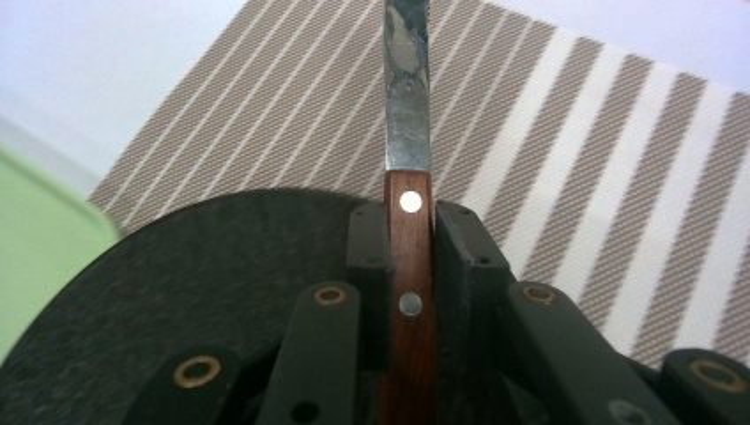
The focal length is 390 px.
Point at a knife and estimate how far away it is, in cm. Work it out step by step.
Pixel: (409, 383)
Edge pixels: (388, 212), (430, 212)
Apparent size = 430 - 388 = 42 px
True size: about 1.0 cm
Depth = focal length * true size / apparent size = 390 * 1.0 / 42 = 9.3 cm
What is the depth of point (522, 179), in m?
0.162
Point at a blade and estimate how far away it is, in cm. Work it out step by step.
Pixel: (404, 30)
Edge pixels: (386, 86), (429, 85)
Apparent size = sqrt((429 - 386)^2 + (86 - 85)^2) = 43 px
True size: about 1.1 cm
Depth = focal length * true size / apparent size = 390 * 1.1 / 43 = 10.0 cm
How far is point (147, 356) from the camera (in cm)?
13.8
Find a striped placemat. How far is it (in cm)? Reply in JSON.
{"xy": [591, 142], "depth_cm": 16.5}
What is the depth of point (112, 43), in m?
0.208
